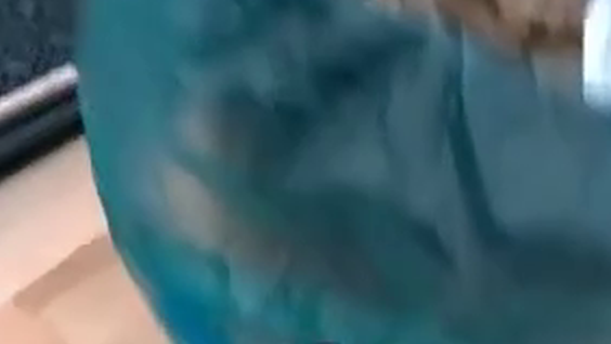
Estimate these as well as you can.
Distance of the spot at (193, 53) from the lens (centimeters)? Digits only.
13.7

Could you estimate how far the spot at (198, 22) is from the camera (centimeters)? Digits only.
13.6

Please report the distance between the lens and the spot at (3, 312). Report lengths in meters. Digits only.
0.330

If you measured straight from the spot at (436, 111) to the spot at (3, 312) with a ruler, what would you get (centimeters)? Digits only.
26.5

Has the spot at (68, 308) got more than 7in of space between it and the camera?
Yes

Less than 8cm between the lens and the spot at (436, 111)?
No

